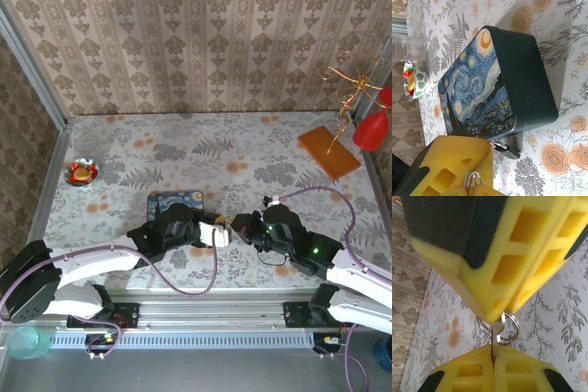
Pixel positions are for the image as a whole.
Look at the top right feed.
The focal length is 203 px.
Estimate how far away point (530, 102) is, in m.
0.226
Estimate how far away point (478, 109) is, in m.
0.265
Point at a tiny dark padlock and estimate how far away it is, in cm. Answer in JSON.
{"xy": [508, 149], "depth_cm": 29.7}
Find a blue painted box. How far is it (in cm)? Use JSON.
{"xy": [476, 83], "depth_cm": 26.3}
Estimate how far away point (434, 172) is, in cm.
11.3
